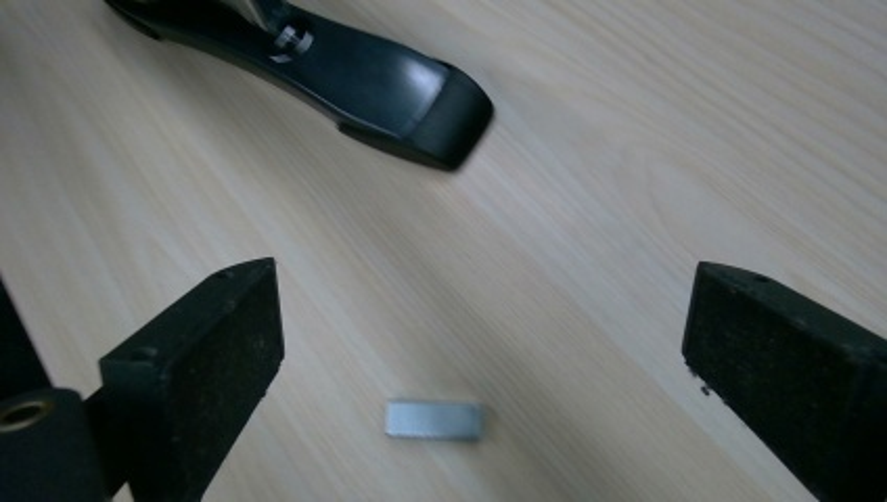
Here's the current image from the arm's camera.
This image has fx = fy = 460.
### The small silver staple strip — real length?
1) 34 mm 2) 22 mm 3) 14 mm
1) 34 mm

### Is the width of the small silver staple strip above 30 mm?
1) No 2) Yes
1) No

### If I'm looking through this camera, how far away is the small silver staple strip?
1) 162 mm 2) 325 mm 3) 80 mm 4) 653 mm
1) 162 mm

